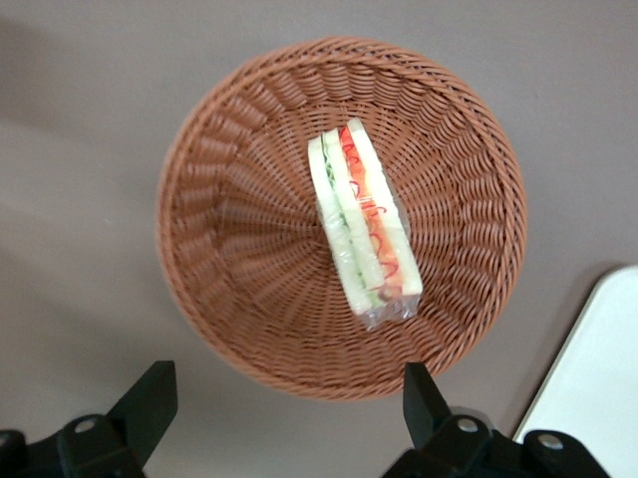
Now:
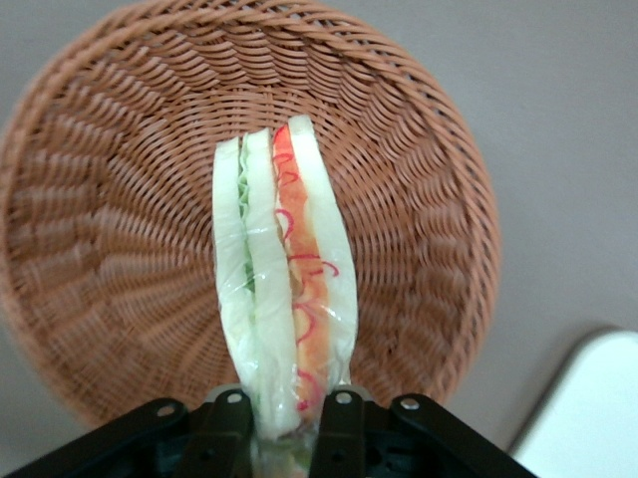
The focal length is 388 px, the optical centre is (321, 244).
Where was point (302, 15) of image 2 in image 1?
[373, 53]
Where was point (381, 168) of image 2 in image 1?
[431, 155]
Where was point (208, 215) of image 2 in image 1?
[305, 199]
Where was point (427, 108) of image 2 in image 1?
[466, 108]
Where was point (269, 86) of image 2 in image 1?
[344, 101]
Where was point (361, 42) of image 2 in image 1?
[416, 67]
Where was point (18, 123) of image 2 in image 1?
[180, 146]
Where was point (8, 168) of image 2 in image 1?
[173, 178]
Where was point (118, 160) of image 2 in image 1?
[234, 166]
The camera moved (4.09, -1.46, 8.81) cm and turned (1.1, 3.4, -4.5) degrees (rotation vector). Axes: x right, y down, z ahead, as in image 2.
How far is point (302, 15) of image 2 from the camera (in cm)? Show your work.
Same point in image 1: (373, 53)
Lens distortion: small
With the camera's turn undone = (373, 53) rotated by (-1.1, -3.4, 4.5) degrees = (364, 67)
Shift in x = 364 - 302 = 62 px
Pixels from centre = 364 - 321 = 43 px
Depth = (focal length * move right - pixels from centre * move ahead) / shift = (388 * 4.09 - 43 * 8.81) / 62 = (1586.92 - 378.83) / 62 = 1208.09 / 62 = 19.5 cm
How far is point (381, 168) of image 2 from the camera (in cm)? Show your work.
Same point in image 1: (431, 155)
Lens distortion: small
With the camera's turn undone = (431, 155) rotated by (-1.1, -3.4, 4.5) degrees = (412, 172)
Shift in x = 412 - 381 = 31 px
Pixels from centre = 412 - 321 = 91 px
Depth = (focal length * move right - pixels from centre * move ahead) / shift = (388 * 4.09 - 91 * 8.81) / 31 = (1586.92 - 801.71) / 31 = 785.21 / 31 = 25.3 cm
